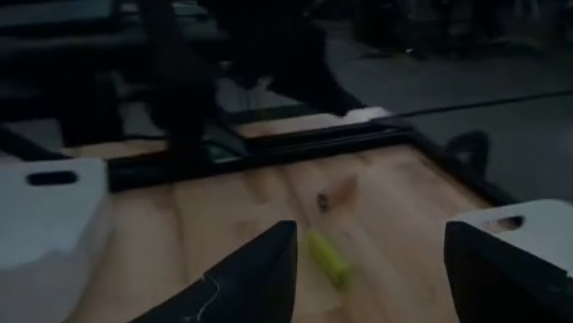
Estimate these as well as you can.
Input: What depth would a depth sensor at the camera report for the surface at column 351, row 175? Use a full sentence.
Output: The surface at column 351, row 175 is at a depth of 628 millimetres.
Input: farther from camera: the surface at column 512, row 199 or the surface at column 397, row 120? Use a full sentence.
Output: Checking the surface at column 512, row 199 against the surface at column 397, row 120, the farther from the camera turns out to be the surface at column 397, row 120.
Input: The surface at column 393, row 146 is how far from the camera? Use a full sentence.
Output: From the viewpoint of this photo, the surface at column 393, row 146 is 712 millimetres away.
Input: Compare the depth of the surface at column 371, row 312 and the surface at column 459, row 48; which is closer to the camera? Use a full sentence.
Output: Between the surface at column 371, row 312 and the surface at column 459, row 48, the lens is nearest to the surface at column 371, row 312.
